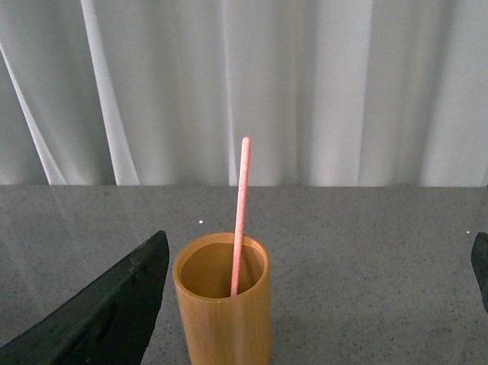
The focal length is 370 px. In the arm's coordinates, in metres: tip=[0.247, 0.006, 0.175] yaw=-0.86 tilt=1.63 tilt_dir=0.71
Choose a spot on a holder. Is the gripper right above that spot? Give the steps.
Holder: at (222, 303)
Spot straight below the gripper: below the picture
Gap right in the picture: about -0.056 m
Gap up in the picture: about 0.118 m
Picture right, in the arm's axes = (cos(yaw), sin(yaw)) = (cos(-0.86), sin(-0.86)) = (0.652, -0.758)
Picture up, in the arm's axes = (-sin(yaw), cos(yaw)) = (0.758, 0.652)
Move = gap right * picture right + gap up * picture up = -0.056 * (0.652, -0.758) + 0.118 * (0.758, 0.652) = (0.053, 0.119) m
Goal = tip + move = (0.247, 0.006) + (0.053, 0.119) = (0.300, 0.125) m
Distance to move = sqrt(0.053^2 + 0.119^2) = 0.130 m
Lined up (within 0.02 m)? 0.130 >= 0.02, so no
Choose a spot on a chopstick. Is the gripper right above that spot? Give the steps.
Chopstick: at (240, 211)
Spot straight below the gripper: below the picture
Gap right in the picture: about -0.047 m
Gap up in the picture: about 0.187 m
Picture right, in the arm's axes = (cos(yaw), sin(yaw)) = (cos(-0.86), sin(-0.86)) = (0.652, -0.758)
Picture up, in the arm's axes = (-sin(yaw), cos(yaw)) = (0.758, 0.652)
Move = gap right * picture right + gap up * picture up = -0.047 * (0.652, -0.758) + 0.187 * (0.758, 0.652) = (0.111, 0.158) m
Goal = tip + move = (0.247, 0.006) + (0.111, 0.158) = (0.358, 0.164) m
Distance to move = sqrt(0.111^2 + 0.158^2) = 0.193 m
Lined up (within 0.02 m)? 0.193 >= 0.02, so no
